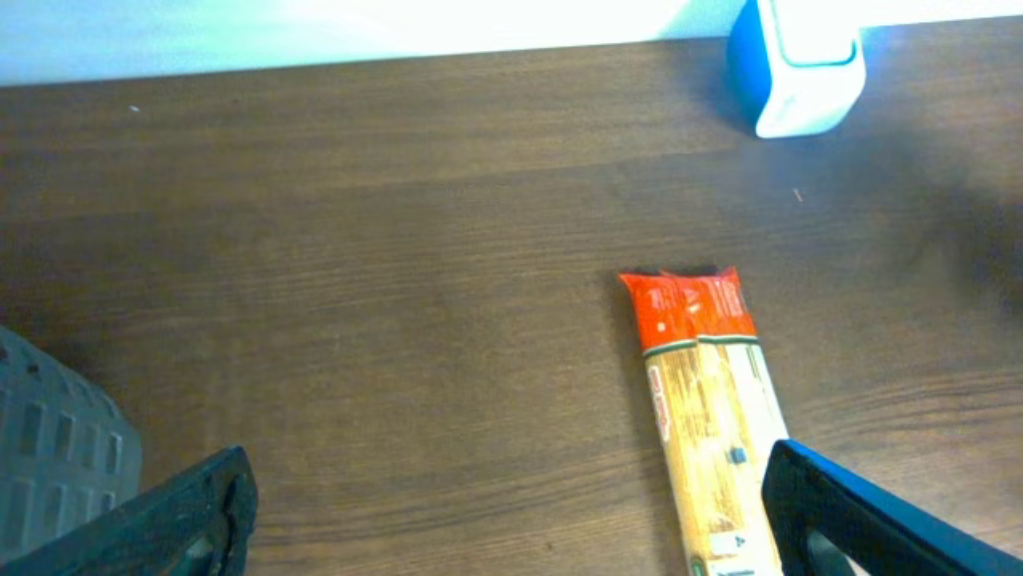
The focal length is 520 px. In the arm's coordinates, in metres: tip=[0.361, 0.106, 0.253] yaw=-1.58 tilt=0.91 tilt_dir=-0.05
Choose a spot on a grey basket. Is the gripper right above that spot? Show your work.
Grey basket: at (69, 440)
Going straight down, the gripper lands at: (490, 523)
Offset right in the image ≈ -0.214 m
Offset up in the image ≈ 0.032 m
Image right, in the arm's axes = (cos(yaw), sin(yaw)) = (cos(-1.58), sin(-1.58)) = (-0.009, -1.000)
Image up, in the arm's axes = (-sin(yaw), cos(yaw)) = (1.000, -0.009)
Move = offset right * image right + offset up * image up = -0.214 * (-0.009, -1.000) + 0.032 * (1.000, -0.009) = (0.034, 0.214) m
New position = tip + move = (0.361, 0.106) + (0.034, 0.214) = (0.395, 0.320) m
Distance to move = sqrt(0.034^2 + 0.214^2) = 0.217 m
Lined up (within 0.02 m)? 0.217 >= 0.02, so no
